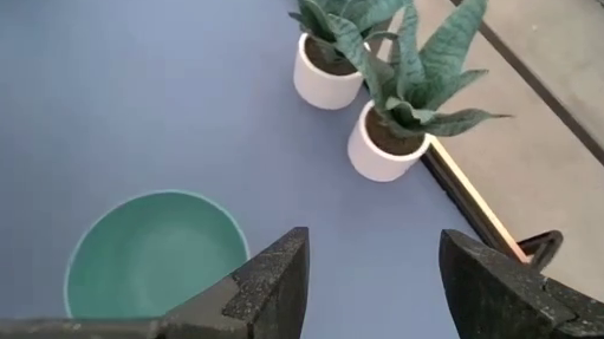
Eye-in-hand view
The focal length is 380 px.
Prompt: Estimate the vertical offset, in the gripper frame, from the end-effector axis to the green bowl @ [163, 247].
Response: It's 0.144 m down.

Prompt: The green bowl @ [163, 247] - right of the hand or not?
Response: no

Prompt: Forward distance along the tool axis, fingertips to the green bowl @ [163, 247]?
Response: 0.238 m ahead.

